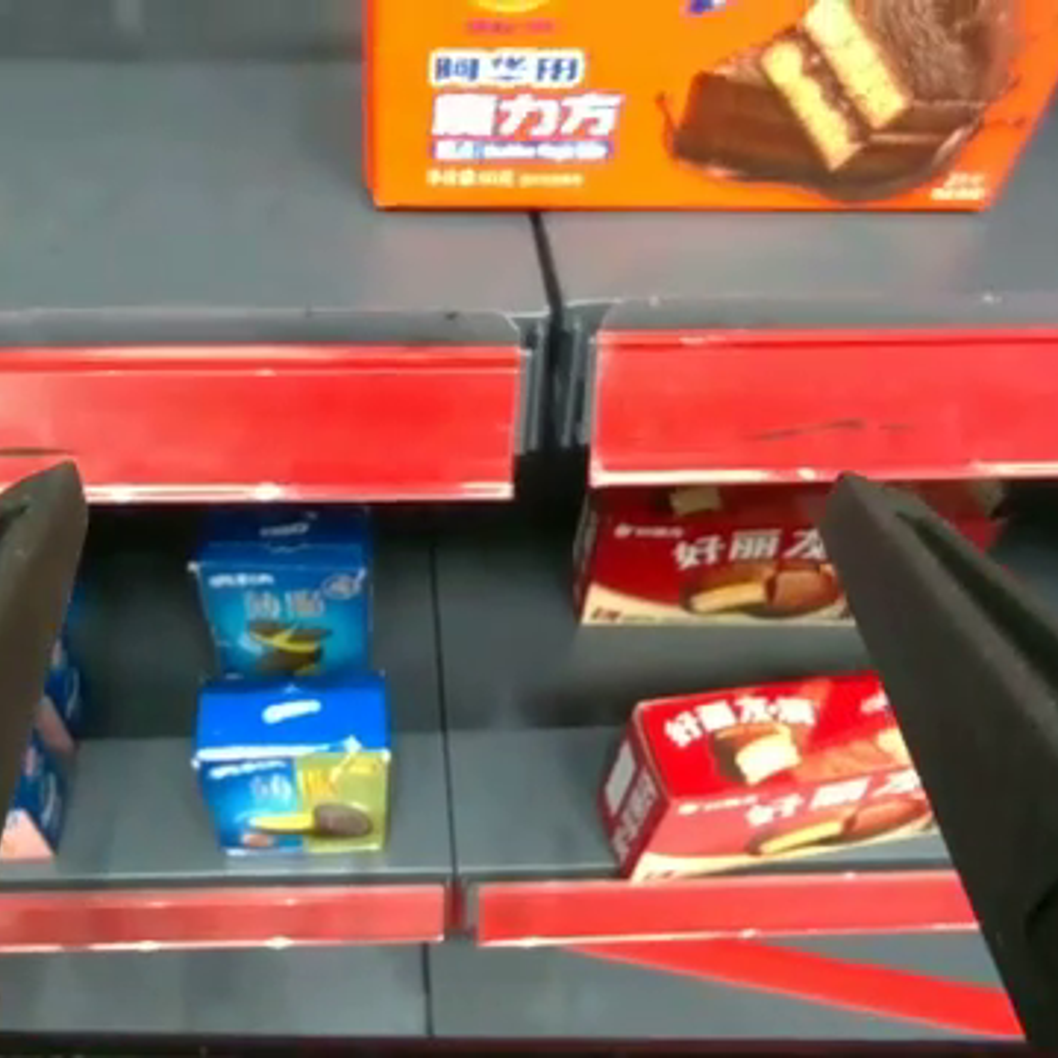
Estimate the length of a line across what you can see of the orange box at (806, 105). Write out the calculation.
Real size ≈ 17.2 cm
Opposite edges: (368, 105), (1044, 105)
Size in the image = 1044 − 368 = 676 px
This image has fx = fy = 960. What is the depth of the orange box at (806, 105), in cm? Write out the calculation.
Distance = focal length × real size / size in the image = 960 × 17.2 / 676 = 24.4 cm
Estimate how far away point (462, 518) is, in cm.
72.4
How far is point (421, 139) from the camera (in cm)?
24.8
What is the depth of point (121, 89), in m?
0.312
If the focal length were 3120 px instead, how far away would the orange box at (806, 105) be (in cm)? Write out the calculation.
Distance = focal length × real size / size in the image = 3120 × 17.2 / 676 = 79.4 cm
